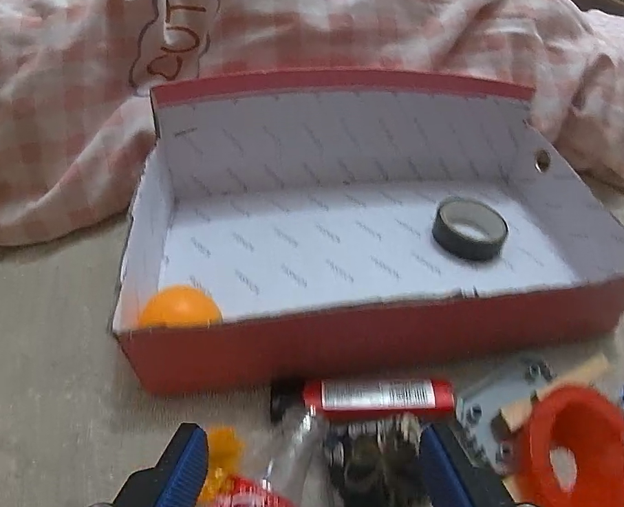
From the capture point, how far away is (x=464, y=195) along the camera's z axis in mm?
303

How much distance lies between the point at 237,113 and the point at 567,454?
268mm

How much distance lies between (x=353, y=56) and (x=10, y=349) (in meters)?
0.28

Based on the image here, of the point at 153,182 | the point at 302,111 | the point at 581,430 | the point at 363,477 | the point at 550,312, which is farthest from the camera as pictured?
the point at 302,111

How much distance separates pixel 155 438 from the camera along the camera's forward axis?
0.16 meters

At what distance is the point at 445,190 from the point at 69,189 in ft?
0.88

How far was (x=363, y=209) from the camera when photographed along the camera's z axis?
28.3cm

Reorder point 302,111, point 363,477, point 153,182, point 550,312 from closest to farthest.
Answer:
point 363,477 → point 550,312 → point 153,182 → point 302,111

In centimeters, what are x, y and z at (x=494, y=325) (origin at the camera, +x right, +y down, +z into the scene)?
(8.3, 3.1, 17.8)

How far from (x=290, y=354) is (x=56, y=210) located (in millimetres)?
198

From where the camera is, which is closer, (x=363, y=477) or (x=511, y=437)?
(x=363, y=477)

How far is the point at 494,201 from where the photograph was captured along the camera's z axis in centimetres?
30.1

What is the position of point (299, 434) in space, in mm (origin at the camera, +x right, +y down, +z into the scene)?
(-5, 71, 155)

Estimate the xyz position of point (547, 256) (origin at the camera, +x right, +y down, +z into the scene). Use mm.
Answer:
(160, -3, 255)

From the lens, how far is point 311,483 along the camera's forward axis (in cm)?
15.0

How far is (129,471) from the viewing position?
0.15 metres

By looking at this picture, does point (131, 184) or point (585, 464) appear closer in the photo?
point (585, 464)

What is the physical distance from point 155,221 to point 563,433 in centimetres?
24.5

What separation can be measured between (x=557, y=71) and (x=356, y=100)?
7.25 inches

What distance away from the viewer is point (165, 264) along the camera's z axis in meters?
0.24

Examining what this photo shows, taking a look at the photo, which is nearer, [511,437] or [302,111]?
[511,437]

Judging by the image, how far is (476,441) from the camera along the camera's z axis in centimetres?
15.8

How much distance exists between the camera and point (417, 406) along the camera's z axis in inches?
6.50
